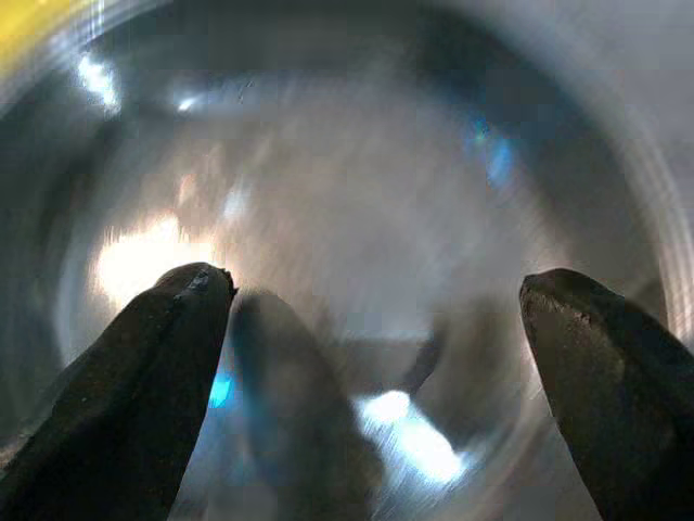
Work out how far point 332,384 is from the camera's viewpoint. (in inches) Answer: Its depth is about 4.5 inches.
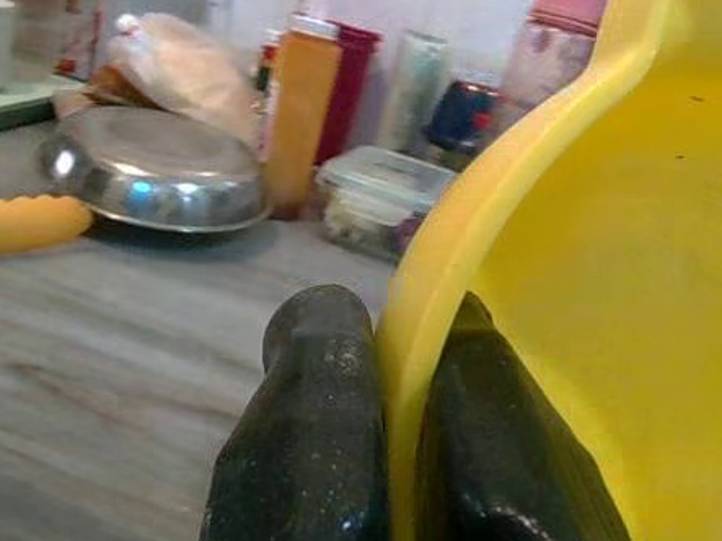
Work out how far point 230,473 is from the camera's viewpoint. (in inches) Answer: Its depth is about 2.4 inches.
